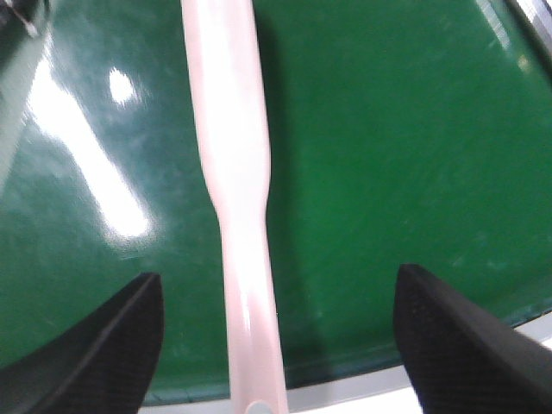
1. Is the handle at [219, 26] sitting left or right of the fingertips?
I'd say left.
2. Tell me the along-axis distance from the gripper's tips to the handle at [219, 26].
14.5 cm in the pointing direction.
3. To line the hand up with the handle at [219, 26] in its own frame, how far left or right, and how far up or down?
Move 2.9 cm to the left and 7.2 cm up.
